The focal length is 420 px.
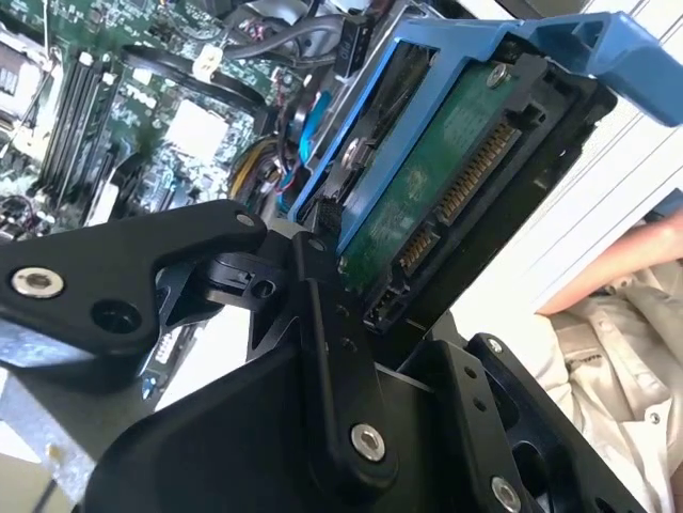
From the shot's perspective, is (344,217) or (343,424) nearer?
(343,424)

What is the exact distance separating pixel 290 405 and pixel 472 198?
0.06 metres

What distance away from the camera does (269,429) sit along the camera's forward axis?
66 mm

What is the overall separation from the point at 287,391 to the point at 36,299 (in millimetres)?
41

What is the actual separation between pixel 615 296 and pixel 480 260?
2.445 ft

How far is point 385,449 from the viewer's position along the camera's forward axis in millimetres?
65

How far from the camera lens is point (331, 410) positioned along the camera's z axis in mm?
66

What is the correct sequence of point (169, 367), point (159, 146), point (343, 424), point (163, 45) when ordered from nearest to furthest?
1. point (343, 424)
2. point (163, 45)
3. point (159, 146)
4. point (169, 367)

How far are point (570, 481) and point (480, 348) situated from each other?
0.04 metres

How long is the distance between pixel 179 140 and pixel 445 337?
350 millimetres

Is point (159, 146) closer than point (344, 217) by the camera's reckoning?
No

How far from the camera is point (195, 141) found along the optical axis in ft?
1.28

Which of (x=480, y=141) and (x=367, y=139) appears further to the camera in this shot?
(x=367, y=139)

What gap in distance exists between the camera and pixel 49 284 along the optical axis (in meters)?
0.06

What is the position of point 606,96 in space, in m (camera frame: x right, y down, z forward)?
(0.052, -0.031, 0.082)

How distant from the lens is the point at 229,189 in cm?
34.1

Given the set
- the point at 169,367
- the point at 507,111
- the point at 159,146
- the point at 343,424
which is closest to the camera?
the point at 343,424

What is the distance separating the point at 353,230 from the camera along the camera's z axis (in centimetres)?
13.2

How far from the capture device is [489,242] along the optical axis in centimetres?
9.8

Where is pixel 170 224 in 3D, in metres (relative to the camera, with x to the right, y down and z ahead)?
(-0.036, -0.007, 0.090)

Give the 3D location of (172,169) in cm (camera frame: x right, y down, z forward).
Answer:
(-16.2, -8.3, 40.7)

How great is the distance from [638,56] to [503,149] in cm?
2.8

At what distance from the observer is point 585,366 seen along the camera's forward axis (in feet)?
2.01
